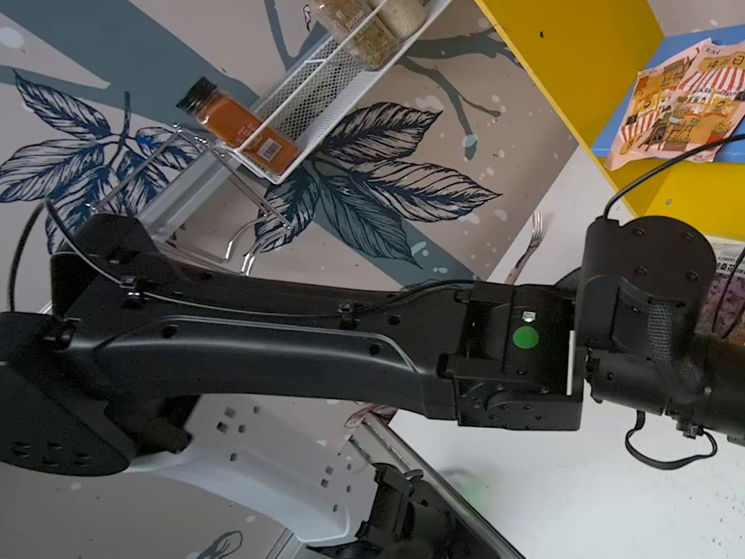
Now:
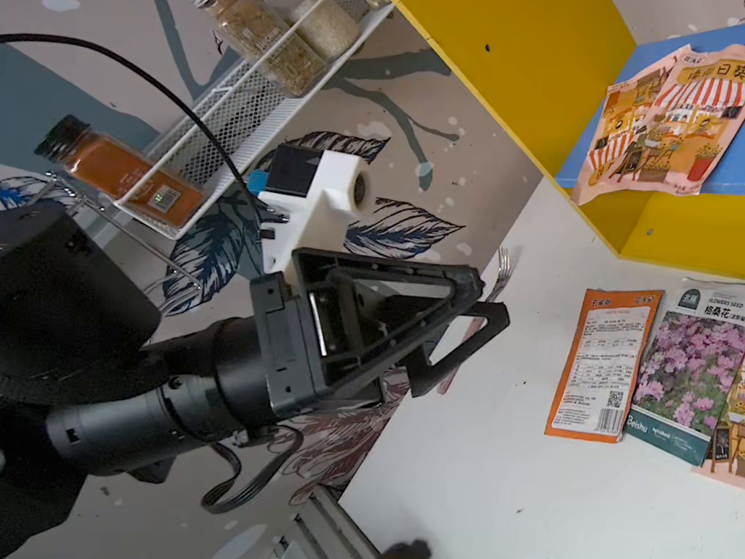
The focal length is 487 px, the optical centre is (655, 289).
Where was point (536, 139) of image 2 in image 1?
[577, 114]
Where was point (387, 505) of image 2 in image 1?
[435, 431]
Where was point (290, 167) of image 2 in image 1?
moved
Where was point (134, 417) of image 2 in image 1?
moved
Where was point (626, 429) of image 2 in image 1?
hidden
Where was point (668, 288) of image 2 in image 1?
hidden
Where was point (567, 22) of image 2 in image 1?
[607, 14]
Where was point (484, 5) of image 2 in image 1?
out of view
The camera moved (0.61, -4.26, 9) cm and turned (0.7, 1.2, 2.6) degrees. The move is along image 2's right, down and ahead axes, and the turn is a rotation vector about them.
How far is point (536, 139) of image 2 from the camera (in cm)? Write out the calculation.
In image 1: (577, 114)
Lens distortion: small, but non-square pixels can throw off triangulation
Depth by eye: about 50.4 cm
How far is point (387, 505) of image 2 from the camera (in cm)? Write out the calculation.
In image 1: (435, 431)
Lens distortion: small, but non-square pixels can throw off triangulation
Depth by eye: about 60.8 cm
